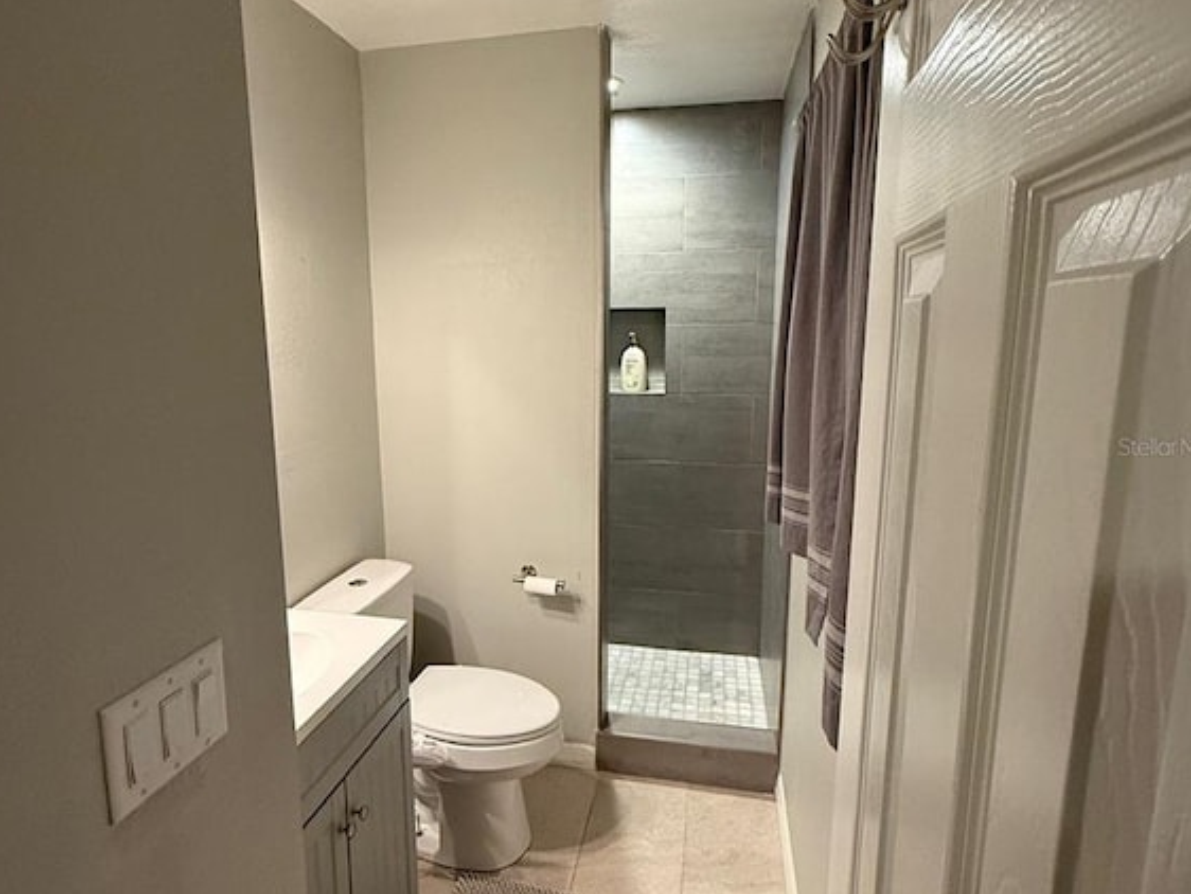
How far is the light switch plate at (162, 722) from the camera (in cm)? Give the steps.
Edge pixels: (220, 641), (111, 824)
True span ≈ 20.8 cm
Apparent span = √((220 - 111)² + (824 - 641)²) = 213 px
Focal length ≈ 710 px
Depth = focal length · true span / apparent span = 710 · 20.8 / 213 = 69.3 cm
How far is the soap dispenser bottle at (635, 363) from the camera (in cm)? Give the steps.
Edge pixels: (634, 332), (634, 394)
True span ≈ 27.2 cm
Apparent span = 394 - 332 = 62 px
Depth = focal length · true span / apparent span = 710 · 27.2 / 62 = 311.5 cm
